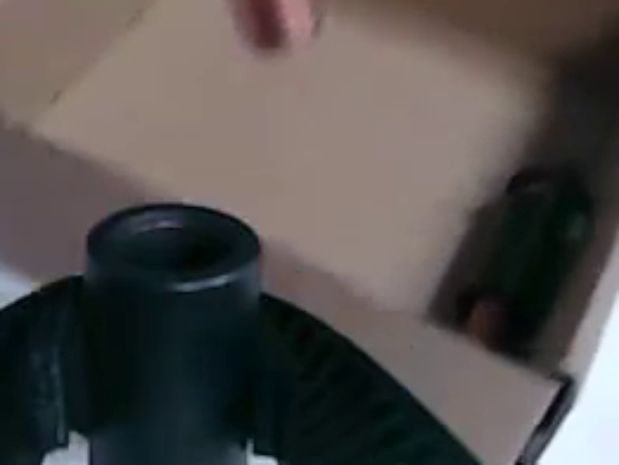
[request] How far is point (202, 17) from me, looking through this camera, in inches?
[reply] 13.8 inches
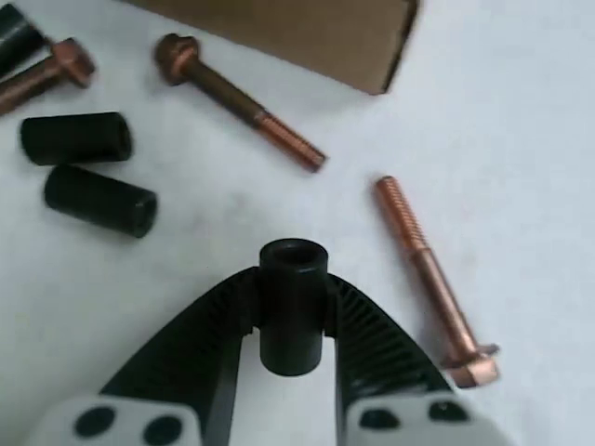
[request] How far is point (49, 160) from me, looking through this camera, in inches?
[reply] 5.9 inches
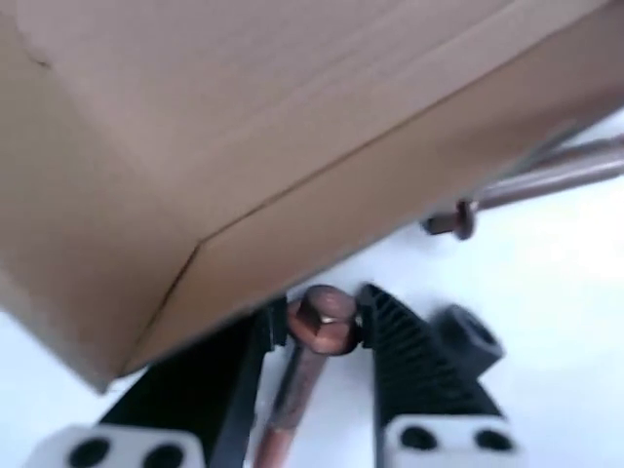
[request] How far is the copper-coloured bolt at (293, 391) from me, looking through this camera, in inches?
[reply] 5.5 inches
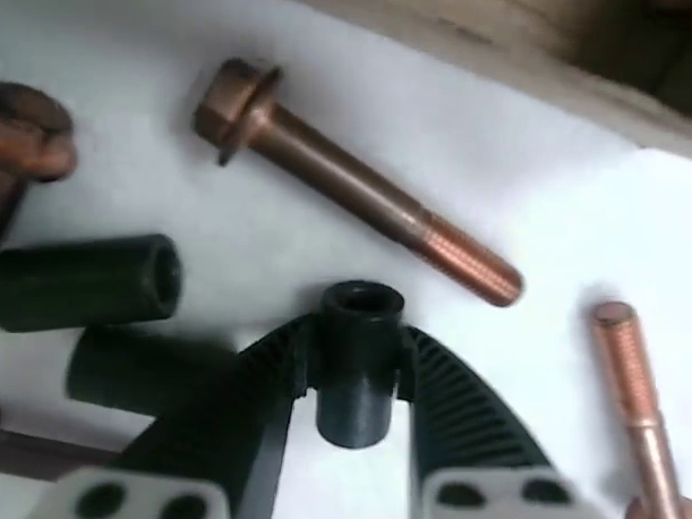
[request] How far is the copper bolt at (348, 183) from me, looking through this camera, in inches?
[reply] 4.0 inches
